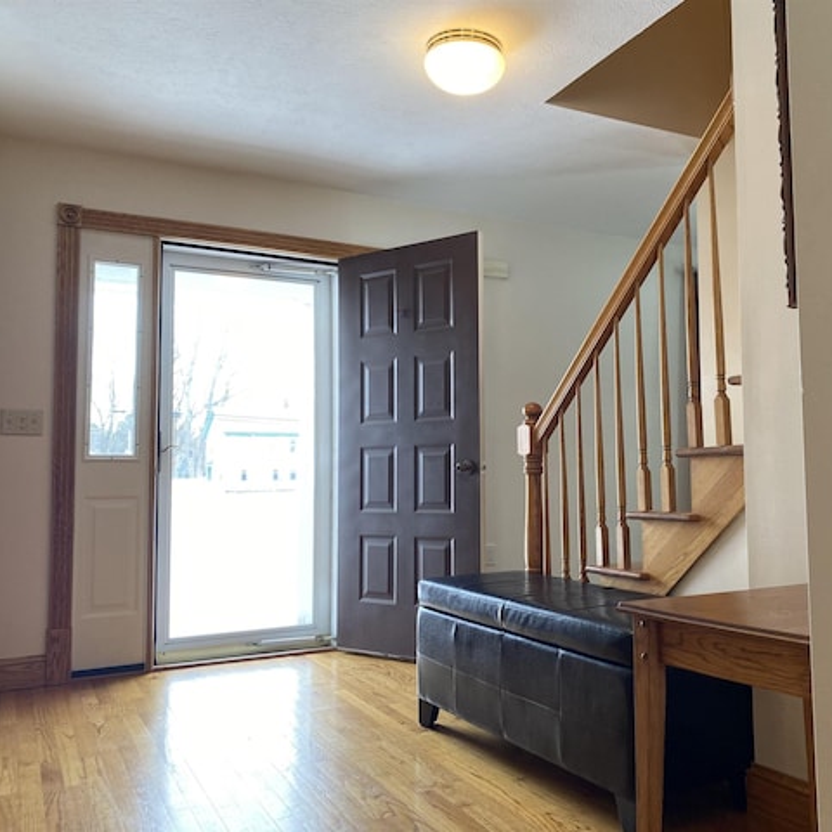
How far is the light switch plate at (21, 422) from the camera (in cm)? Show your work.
Opposite edges: (0, 422), (43, 423)
Real size ≈ 18.8 cm
Size in the image = √((43 - 0)² + (423 - 422)²) = 43 px
Focal length ≈ 830 px
Distance from the camera = focal length · real size / size in the image = 830 · 18.8 / 43 = 362.9 cm
